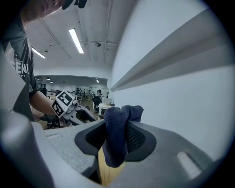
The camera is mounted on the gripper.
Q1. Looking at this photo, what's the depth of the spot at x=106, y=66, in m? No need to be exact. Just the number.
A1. 3.06

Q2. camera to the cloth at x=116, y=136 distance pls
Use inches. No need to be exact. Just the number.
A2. 3

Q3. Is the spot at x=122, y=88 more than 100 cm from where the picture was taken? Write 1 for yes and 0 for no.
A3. 1

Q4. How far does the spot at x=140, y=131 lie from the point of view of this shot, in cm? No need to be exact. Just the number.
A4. 6

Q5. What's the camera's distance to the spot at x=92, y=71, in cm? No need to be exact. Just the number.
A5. 290

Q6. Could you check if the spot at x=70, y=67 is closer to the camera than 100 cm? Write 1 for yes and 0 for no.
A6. 0

